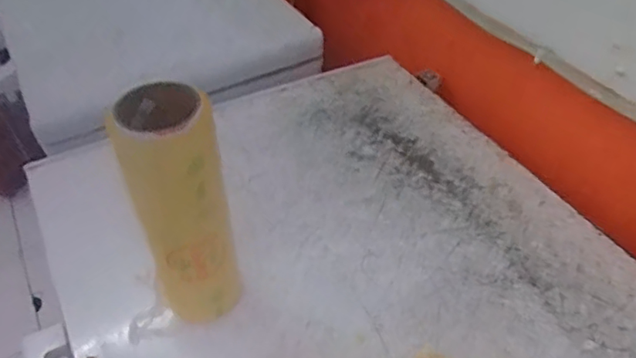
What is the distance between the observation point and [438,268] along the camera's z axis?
2.575ft

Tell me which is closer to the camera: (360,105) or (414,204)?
(414,204)

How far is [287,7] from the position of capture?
140.1cm

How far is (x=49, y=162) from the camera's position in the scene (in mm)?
943

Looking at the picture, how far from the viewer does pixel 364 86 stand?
113.8 cm

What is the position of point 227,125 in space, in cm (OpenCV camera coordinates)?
(-16.6, -9.8, 98.6)

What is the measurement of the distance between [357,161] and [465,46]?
1.481ft

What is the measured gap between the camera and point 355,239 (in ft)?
2.719

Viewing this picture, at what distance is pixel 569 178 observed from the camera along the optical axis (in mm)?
1004

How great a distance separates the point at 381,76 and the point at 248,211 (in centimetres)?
47.7

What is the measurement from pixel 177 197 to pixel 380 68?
76.7 cm

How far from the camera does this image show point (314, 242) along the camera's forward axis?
2.689 ft

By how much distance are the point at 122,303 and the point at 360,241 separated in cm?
50.9

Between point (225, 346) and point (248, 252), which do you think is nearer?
point (225, 346)

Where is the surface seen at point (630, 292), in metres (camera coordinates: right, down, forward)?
(0.445, 0.161, 0.766)

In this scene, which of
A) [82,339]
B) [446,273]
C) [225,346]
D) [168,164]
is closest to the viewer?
[168,164]

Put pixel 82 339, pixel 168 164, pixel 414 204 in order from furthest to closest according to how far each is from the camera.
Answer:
pixel 82 339
pixel 414 204
pixel 168 164

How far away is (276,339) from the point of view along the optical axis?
2.293ft

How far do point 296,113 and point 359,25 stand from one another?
37.7cm

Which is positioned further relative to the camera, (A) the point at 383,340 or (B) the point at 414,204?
(B) the point at 414,204

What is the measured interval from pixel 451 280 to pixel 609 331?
0.694 feet

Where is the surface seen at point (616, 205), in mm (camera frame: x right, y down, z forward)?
(516, 46, 931)

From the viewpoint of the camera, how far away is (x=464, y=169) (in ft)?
3.132
